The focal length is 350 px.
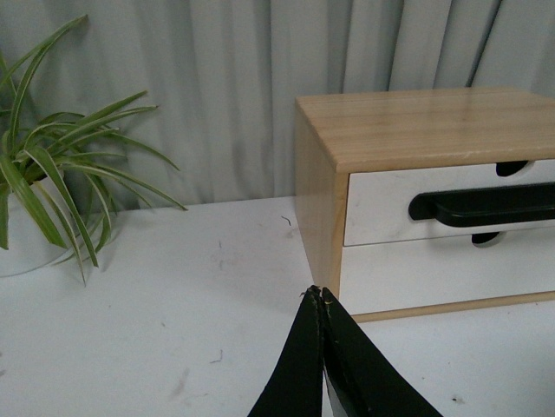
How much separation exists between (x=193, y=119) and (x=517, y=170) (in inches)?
18.15

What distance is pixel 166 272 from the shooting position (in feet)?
1.629

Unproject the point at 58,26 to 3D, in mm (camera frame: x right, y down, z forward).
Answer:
(-307, -262, 480)

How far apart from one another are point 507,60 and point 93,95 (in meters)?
0.679

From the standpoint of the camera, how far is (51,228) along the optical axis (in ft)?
1.412

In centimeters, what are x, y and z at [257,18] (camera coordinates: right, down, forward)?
(-2.8, -28.6, 50.5)

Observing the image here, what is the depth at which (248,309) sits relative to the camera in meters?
0.430

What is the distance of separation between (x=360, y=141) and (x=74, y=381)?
37.7cm

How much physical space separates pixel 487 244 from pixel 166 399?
365mm

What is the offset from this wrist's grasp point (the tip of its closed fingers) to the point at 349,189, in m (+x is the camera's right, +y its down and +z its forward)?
(0.055, -0.042, 0.206)

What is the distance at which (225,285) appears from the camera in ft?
1.545

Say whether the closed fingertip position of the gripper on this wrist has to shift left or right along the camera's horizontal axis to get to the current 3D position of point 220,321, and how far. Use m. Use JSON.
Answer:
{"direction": "left", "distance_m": 0.077}

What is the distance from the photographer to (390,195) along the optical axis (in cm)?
31.6

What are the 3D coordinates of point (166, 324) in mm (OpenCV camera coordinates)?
(-132, 133, 412)

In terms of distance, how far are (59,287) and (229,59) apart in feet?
1.343

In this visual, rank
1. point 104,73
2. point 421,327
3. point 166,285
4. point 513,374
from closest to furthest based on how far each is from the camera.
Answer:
point 513,374 < point 421,327 < point 166,285 < point 104,73

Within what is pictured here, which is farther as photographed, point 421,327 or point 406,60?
point 406,60

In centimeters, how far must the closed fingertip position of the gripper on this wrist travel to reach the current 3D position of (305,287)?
37.1

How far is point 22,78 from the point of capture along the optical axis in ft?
1.586

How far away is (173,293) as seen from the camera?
18.10 inches

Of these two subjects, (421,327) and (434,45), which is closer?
(421,327)

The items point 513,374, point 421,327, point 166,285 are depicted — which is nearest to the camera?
point 513,374

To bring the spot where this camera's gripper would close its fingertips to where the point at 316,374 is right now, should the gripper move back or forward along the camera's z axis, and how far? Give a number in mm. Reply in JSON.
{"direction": "back", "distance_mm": 35}

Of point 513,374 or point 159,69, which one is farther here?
point 159,69

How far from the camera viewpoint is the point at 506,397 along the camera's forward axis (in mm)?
325

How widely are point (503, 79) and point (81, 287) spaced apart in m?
0.750

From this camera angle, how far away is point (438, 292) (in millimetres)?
392
